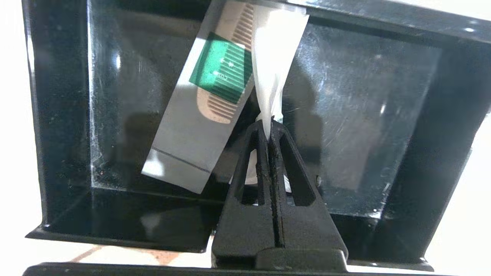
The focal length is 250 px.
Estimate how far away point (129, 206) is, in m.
0.149
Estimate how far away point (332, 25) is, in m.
0.138
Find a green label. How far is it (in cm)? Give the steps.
Position in the image: (222, 71)
Opposite edges: (199, 56), (248, 80)
Apparent span = √((248 − 199)² + (80 − 56)²) = 55 px
Real span ≈ 3.1 cm
Distance from the camera = focal length × real span / apparent span = 250 × 3.1 / 55 = 14.1 cm
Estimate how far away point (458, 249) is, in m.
0.214
